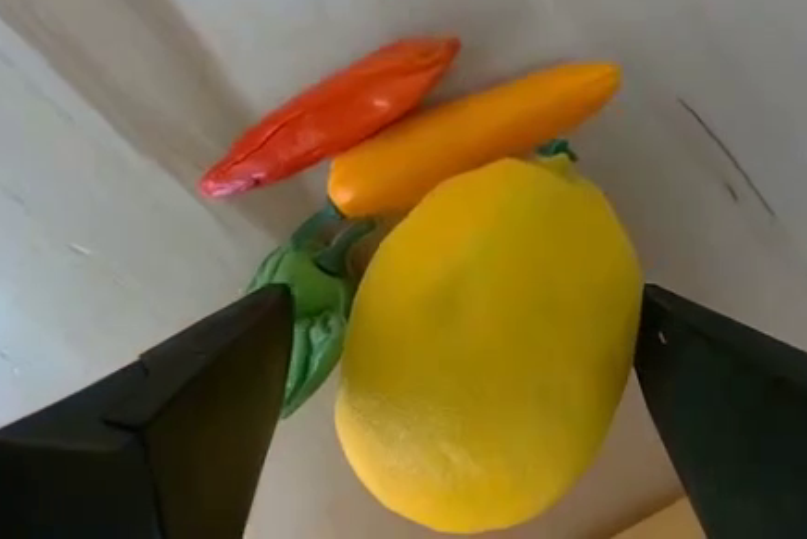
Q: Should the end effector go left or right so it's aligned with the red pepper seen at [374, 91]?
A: Hmm, left.
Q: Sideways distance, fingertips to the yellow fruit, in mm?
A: 2 mm to the right.
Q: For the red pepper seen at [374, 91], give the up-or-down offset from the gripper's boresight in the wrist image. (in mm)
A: 38 mm up in the wrist view.
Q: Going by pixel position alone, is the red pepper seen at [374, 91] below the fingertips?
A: No.
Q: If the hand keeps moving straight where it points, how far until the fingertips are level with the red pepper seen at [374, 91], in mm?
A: Roughly 15 mm ahead of the tips.
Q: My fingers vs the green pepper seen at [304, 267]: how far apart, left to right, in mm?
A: Roughly 32 mm to the left for the green pepper seen at [304, 267].
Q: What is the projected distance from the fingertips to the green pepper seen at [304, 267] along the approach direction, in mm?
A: About 12 mm.
